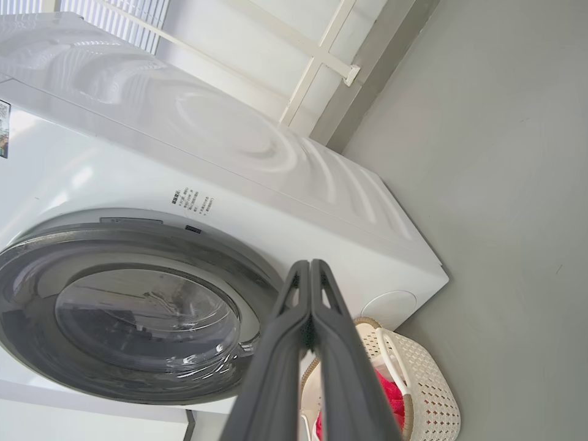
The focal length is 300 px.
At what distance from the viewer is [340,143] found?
1.19 m

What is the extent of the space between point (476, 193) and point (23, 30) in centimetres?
81.2

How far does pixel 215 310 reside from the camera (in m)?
0.57

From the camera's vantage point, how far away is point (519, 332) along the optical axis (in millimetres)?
424

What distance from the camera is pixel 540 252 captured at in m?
0.43

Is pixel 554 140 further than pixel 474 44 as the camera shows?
No

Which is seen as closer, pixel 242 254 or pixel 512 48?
pixel 242 254

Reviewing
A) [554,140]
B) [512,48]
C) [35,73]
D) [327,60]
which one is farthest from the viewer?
[327,60]

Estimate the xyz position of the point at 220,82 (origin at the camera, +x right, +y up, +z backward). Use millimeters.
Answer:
(-300, 557, -1212)

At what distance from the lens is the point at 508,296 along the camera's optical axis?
1.493 feet

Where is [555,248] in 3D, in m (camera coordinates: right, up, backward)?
(0.375, -0.041, -0.418)

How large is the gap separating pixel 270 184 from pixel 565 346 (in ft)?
1.48

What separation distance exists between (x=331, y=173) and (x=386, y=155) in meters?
0.34

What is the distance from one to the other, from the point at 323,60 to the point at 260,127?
2.085 feet

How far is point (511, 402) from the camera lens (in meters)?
0.40

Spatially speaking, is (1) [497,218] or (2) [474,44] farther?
(2) [474,44]

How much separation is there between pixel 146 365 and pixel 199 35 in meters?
1.11

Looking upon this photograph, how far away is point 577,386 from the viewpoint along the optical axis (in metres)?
0.34

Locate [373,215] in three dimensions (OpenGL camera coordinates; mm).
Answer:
(155, 9, -587)

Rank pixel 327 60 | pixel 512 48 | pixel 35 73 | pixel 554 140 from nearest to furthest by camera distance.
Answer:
pixel 35 73, pixel 554 140, pixel 512 48, pixel 327 60

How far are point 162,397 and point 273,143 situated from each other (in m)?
0.56

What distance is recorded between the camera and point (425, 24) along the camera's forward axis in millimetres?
981

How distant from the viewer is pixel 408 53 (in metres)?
1.02
